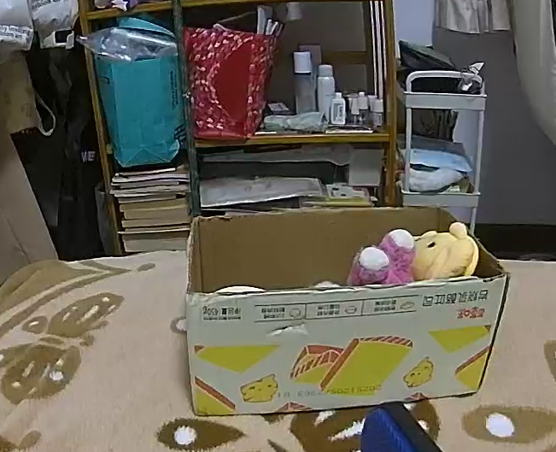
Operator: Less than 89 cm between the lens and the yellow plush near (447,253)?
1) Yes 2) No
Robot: 1
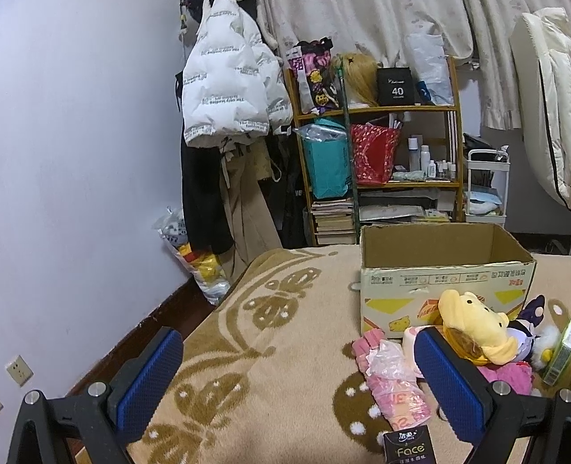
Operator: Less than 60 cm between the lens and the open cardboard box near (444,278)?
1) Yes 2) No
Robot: 1
